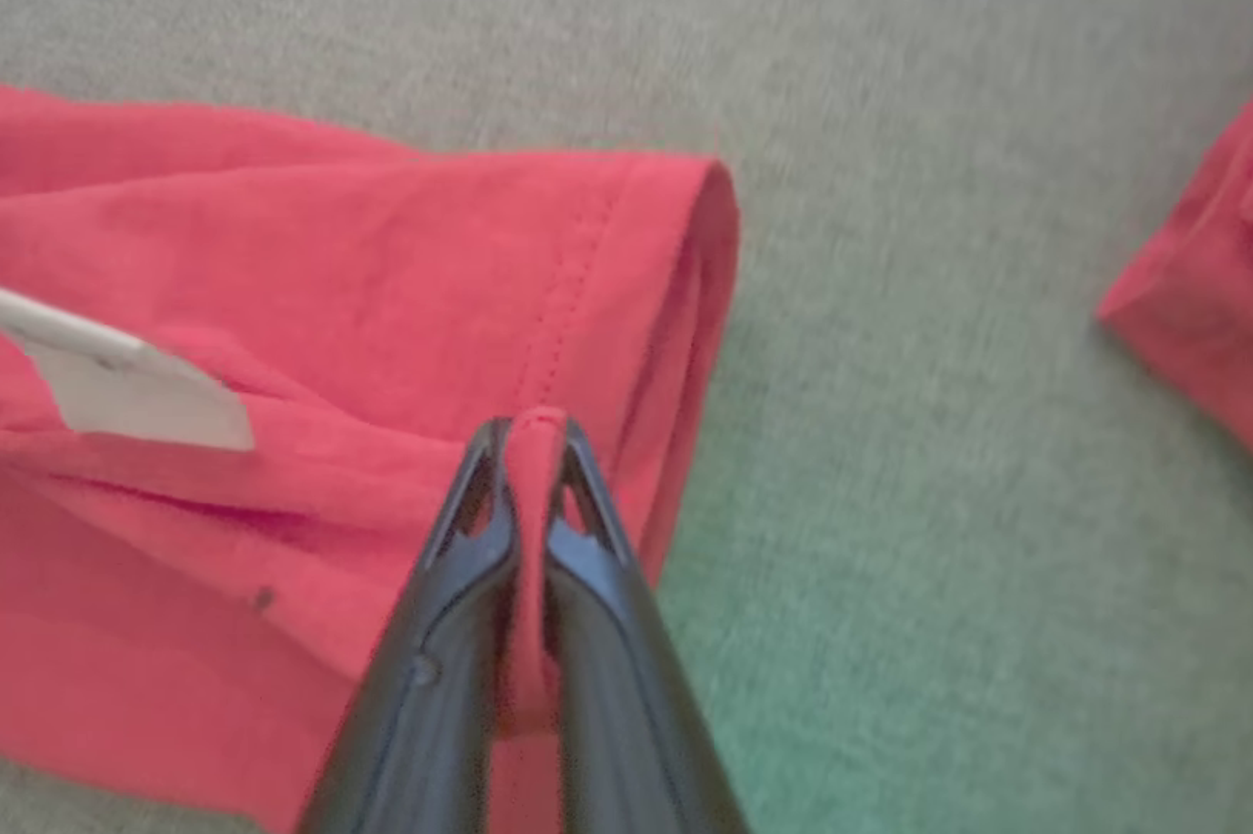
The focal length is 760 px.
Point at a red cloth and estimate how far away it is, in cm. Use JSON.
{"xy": [103, 600], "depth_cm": 13.8}
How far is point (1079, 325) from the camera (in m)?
0.137
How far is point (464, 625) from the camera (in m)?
0.072
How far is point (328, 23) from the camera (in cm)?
17.6
